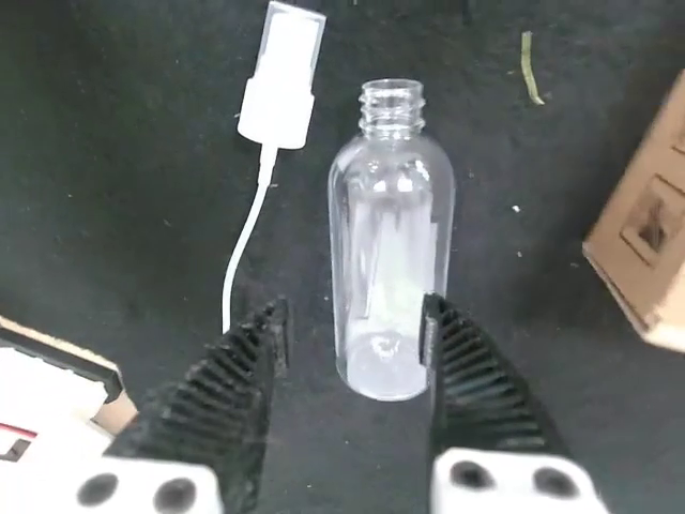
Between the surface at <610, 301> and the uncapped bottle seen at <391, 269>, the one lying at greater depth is the surface at <610, 301>.
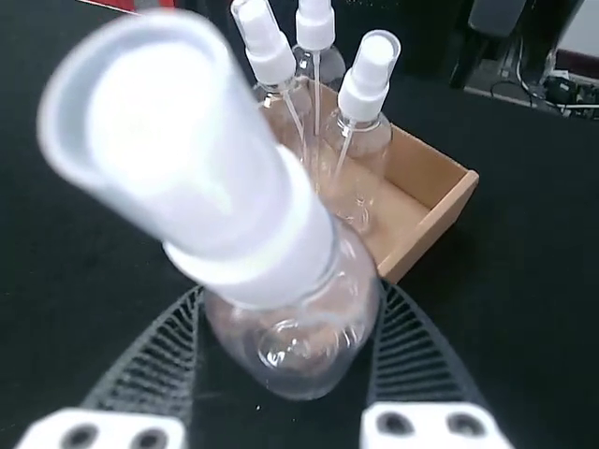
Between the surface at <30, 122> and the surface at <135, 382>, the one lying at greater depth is the surface at <30, 122>.
